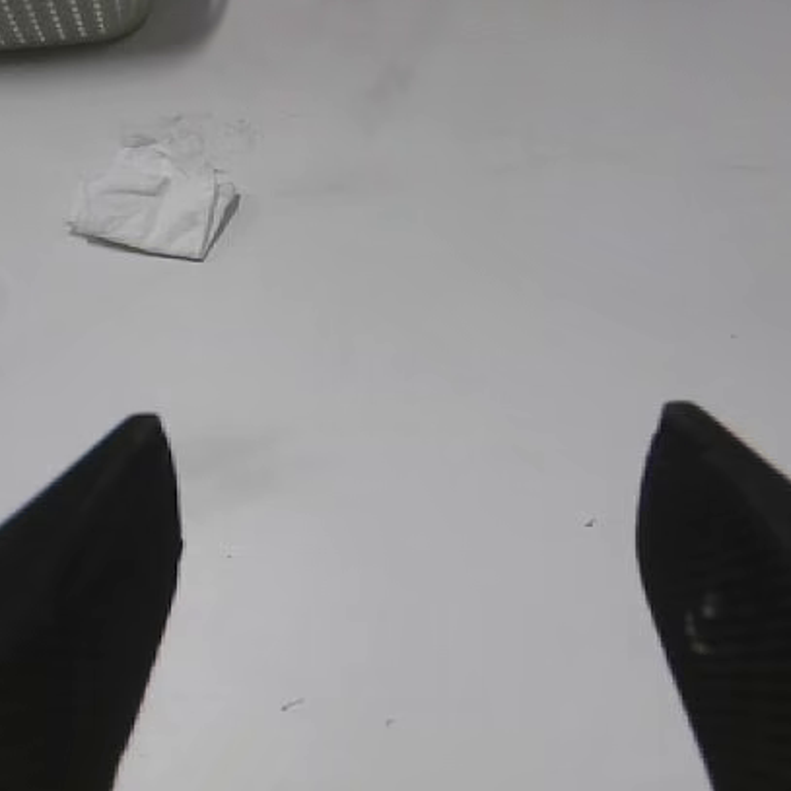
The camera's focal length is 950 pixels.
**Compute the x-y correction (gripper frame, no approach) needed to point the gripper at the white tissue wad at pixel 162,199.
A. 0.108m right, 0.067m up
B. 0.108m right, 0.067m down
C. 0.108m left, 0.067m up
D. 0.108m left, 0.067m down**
D. 0.108m left, 0.067m down

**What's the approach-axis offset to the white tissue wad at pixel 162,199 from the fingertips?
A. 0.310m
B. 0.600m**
A. 0.310m

